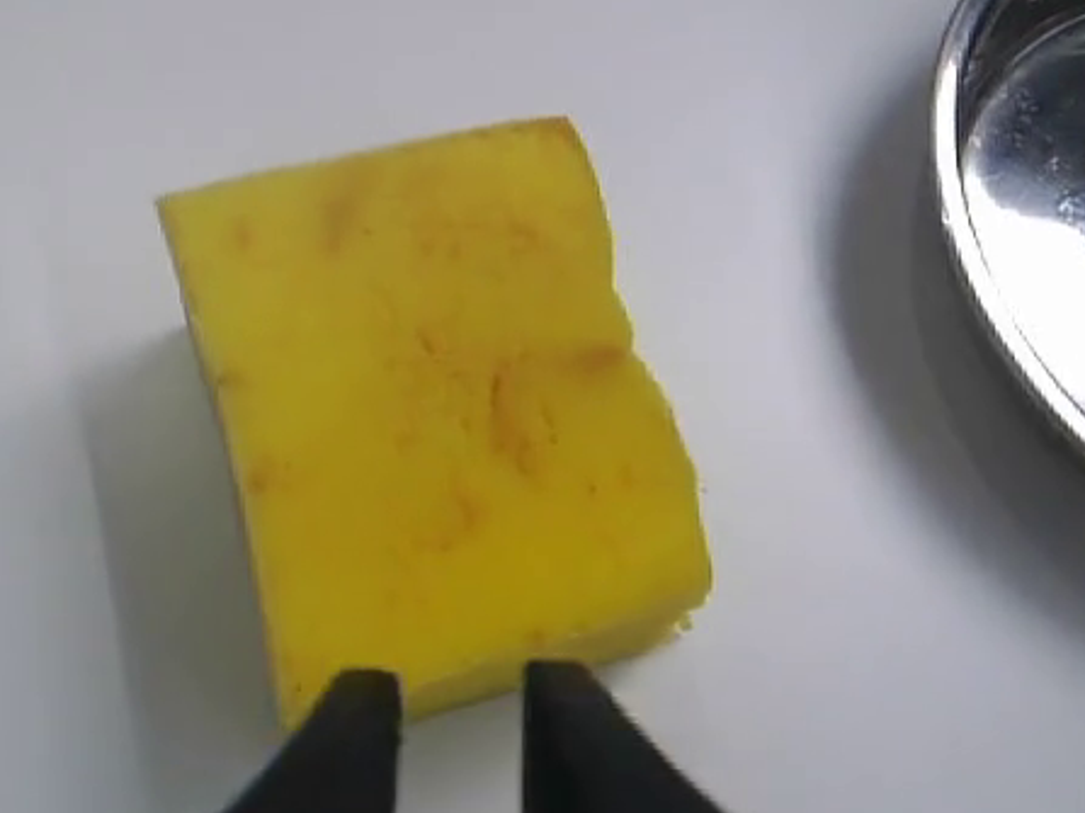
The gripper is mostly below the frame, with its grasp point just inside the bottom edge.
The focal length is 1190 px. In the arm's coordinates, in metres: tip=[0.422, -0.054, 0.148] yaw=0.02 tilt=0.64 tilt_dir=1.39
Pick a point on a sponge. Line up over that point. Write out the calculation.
Sponge: pixel (435, 418)
Spot straight below the gripper: (353, 804)
Offset right in the image ~ 0.013 m
Offset up in the image ~ 0.081 m
Image right, in the arm's axes = (cos(yaw), sin(yaw)) = (cos(0.02), sin(0.02)) = (1.000, 0.020)
Image up, in the arm's axes = (-sin(yaw), cos(yaw)) = (-0.020, 1.000)
Move = offset right * image right + offset up * image up = 0.013 * (1.000, 0.020) + 0.081 * (-0.020, 1.000) = (0.011, 0.081) m
New position = tip + move = (0.422, -0.054) + (0.011, 0.081) = (0.433, 0.027) m
Distance to move = sqrt(0.011**2 + 0.081**2) = 0.082 m
Lined up to begin with (within 0.02 m)? 0.082 >= 0.02, so no
